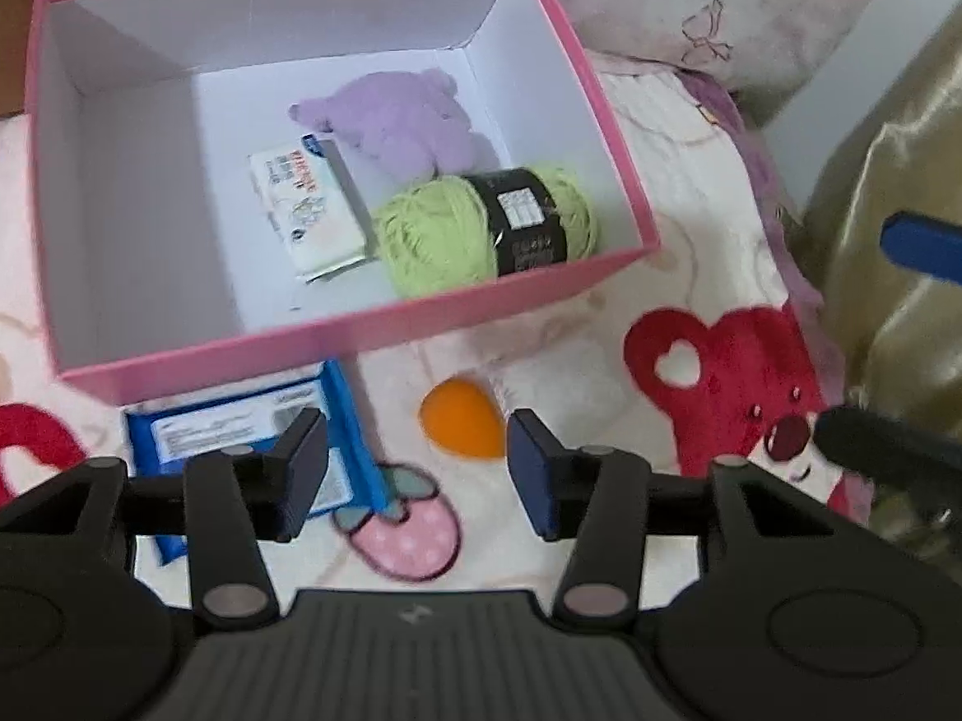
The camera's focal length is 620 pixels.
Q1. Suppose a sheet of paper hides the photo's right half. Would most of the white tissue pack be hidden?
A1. no

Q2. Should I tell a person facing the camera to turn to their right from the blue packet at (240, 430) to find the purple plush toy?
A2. no

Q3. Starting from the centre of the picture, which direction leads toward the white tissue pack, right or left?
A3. left

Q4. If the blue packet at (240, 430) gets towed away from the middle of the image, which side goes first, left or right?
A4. left

